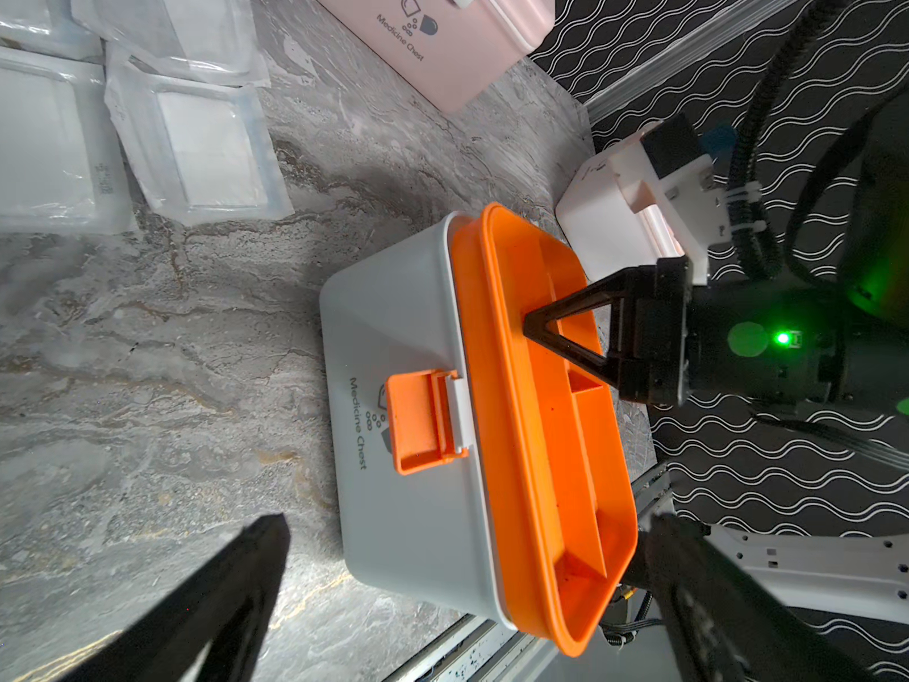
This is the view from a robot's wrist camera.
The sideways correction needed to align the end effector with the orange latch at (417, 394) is 0.027 m to the left.
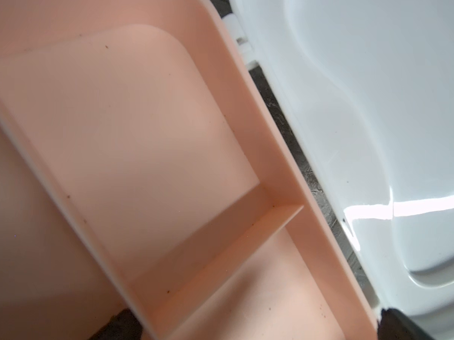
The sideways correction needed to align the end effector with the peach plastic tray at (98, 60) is 0.064 m to the left.
